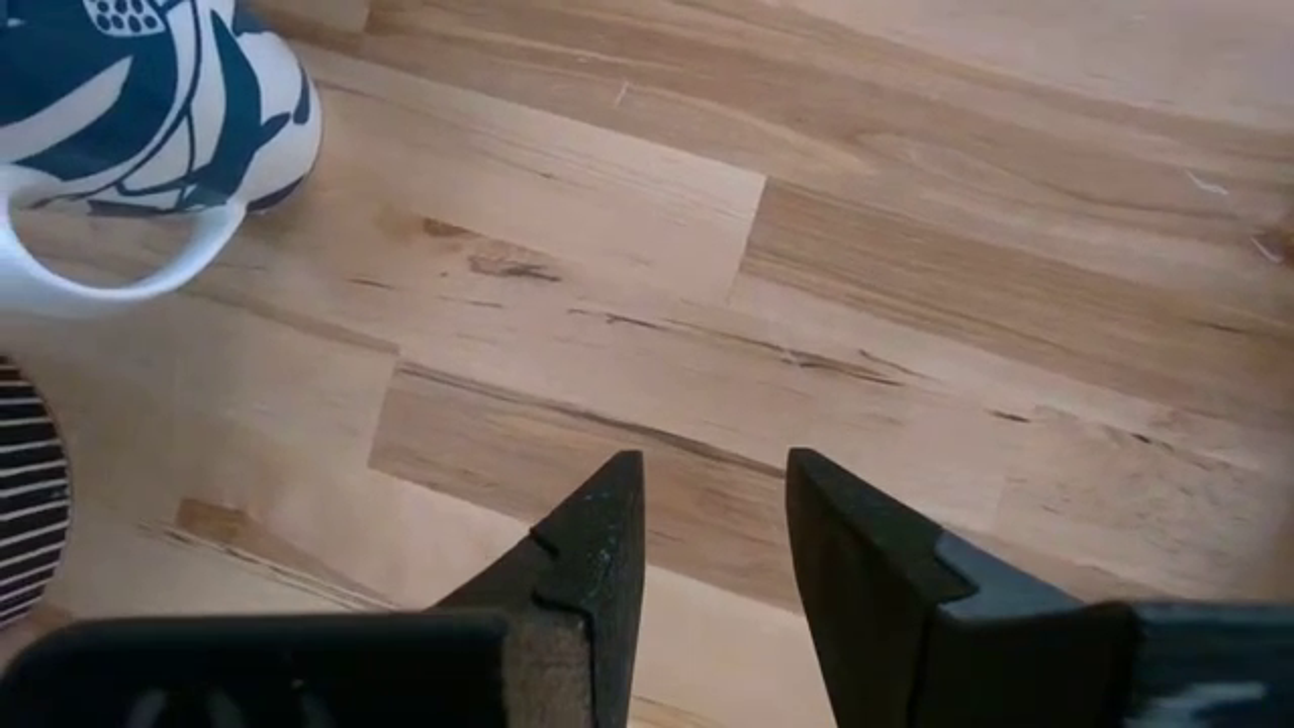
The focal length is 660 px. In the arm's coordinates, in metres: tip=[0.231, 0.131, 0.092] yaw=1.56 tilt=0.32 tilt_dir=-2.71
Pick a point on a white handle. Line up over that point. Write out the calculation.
White handle: pixel (29, 276)
Going straight down, the gripper lands at: (737, 400)
Gap right in the picture ≈ -0.148 m
Gap up in the picture ≈ 0.035 m
Picture right, in the arm's axes = (cos(yaw), sin(yaw)) = (cos(1.56), sin(1.56)) = (0.011, 1.000)
Picture up, in the arm's axes = (-sin(yaw), cos(yaw)) = (-1.000, 0.011)
Move = gap right · picture right + gap up · picture up = -0.148 · (0.011, 1.000) + 0.035 · (-1.000, 0.011) = (-0.037, -0.148) m
Target = tip + move = (0.231, 0.131) + (-0.037, -0.148) = (0.194, -0.017) m
Distance to move = √((-0.037)² + (-0.148)²) = 0.153 m
Lined up before moving (within 0.02 m)? 0.153 ≥ 0.02, so no
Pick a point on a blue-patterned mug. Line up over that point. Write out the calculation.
Blue-patterned mug: pixel (158, 98)
Going straight down, the gripper lands at: (737, 400)
Gap right in the picture ≈ -0.133 m
Gap up in the picture ≈ 0.078 m
Picture right, in the arm's axes = (cos(yaw), sin(yaw)) = (cos(1.56), sin(1.56)) = (0.011, 1.000)
Picture up, in the arm's axes = (-sin(yaw), cos(yaw)) = (-1.000, 0.011)
Move = gap right · picture right + gap up · picture up = -0.133 · (0.011, 1.000) + 0.078 · (-1.000, 0.011) = (-0.079, -0.132) m
Target = tip + move = (0.231, 0.131) + (-0.079, -0.132) = (0.152, -0.001) m
Distance to move = √((-0.079)² + (-0.132)²) = 0.154 m
Lined up before moving (within 0.02 m)? 0.154 ≥ 0.02, so no
